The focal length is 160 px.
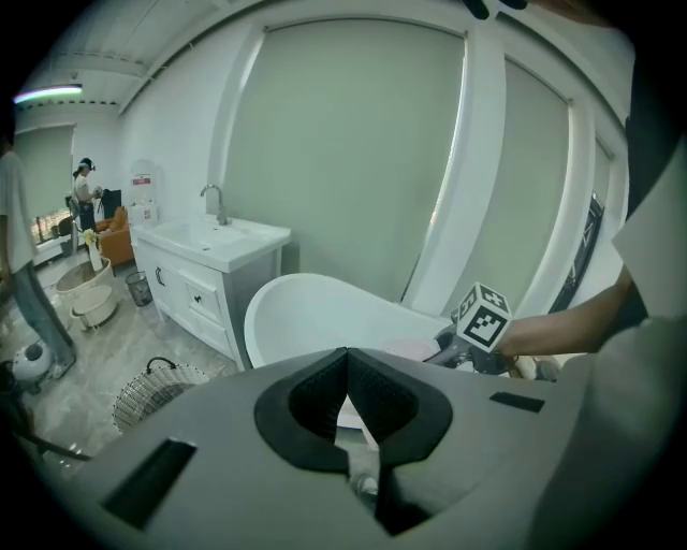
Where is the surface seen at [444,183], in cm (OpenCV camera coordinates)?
(60.2, -53.1, 82.1)

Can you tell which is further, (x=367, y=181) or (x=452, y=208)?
(x=367, y=181)

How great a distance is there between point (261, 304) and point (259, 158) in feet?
3.615

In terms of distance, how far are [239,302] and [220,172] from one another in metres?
1.152

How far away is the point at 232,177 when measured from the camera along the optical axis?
1066 mm

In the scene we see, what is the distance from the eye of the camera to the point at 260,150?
0.957 metres

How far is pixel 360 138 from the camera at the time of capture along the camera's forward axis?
833 millimetres

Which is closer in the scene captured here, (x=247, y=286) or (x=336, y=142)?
(x=247, y=286)

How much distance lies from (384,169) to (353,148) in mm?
233

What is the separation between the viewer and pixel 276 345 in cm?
53.8

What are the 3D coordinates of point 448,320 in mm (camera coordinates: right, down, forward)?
(806, 391, 1119)

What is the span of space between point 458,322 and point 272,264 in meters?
0.989

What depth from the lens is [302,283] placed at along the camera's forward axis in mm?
808

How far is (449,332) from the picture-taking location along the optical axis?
0.926ft

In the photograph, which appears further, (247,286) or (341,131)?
(341,131)

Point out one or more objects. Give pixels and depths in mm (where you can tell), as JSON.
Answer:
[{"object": "sink cabinet", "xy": [208, 258], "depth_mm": 516}, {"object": "tub", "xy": [311, 312], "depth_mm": 830}, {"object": "basket", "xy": [150, 392]}]

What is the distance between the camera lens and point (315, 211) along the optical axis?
105.3 cm

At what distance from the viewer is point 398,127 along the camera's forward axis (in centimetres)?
76.4
